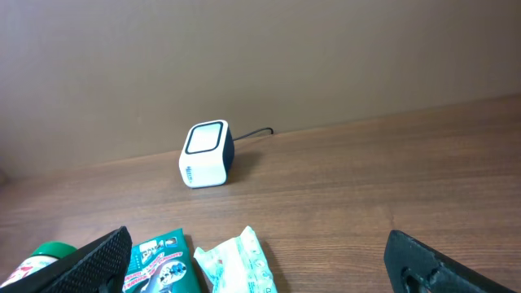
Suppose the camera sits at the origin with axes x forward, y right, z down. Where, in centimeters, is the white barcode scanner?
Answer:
(49.4, -9.2, 0.9)
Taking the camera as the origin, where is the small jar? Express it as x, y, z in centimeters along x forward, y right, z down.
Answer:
(33.8, -26.5, 13.7)
